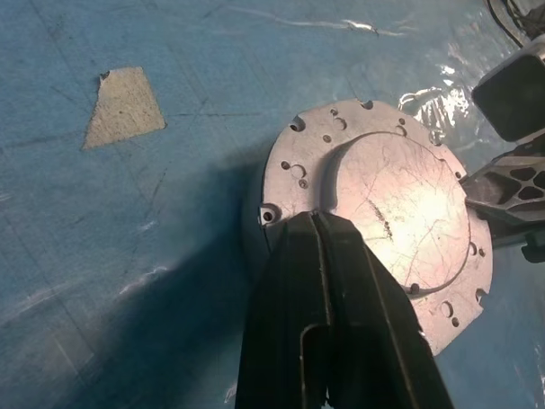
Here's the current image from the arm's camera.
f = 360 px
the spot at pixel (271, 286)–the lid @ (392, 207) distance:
2.7 in
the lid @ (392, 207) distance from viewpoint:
4.9 in
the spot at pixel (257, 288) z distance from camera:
2.8 in
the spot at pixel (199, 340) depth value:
4.2 in
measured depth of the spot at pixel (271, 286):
2.8 in
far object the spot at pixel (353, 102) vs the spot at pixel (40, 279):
the spot at pixel (353, 102)
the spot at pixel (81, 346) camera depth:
3.5 in
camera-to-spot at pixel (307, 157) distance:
4.9 in
